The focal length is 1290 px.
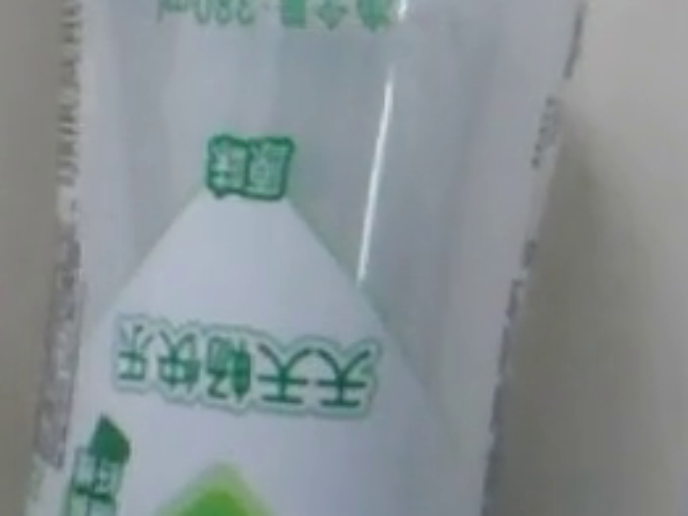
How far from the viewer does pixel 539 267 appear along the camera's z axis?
0.18 metres

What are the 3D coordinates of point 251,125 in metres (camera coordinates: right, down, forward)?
(-0.009, -0.013, 0.127)

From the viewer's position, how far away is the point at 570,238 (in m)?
0.18

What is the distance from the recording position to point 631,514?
180 millimetres

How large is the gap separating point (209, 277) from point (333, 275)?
0.01m

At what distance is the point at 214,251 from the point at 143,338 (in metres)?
0.01

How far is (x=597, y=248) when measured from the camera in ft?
0.60

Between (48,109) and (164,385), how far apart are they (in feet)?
0.31

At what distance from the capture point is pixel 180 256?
0.424 ft

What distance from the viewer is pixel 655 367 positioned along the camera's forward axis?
0.590 ft

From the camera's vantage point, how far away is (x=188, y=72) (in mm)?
128

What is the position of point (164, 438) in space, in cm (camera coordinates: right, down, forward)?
(-1.8, 1.8, 12.9)

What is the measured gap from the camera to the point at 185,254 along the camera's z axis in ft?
0.42

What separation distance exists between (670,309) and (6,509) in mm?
110

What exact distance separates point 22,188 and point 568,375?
3.69 inches

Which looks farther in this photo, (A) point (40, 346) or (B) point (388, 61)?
(A) point (40, 346)

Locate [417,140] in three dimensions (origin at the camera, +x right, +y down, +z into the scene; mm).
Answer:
(7, -12, 129)

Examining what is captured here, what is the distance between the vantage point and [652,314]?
18.0 cm
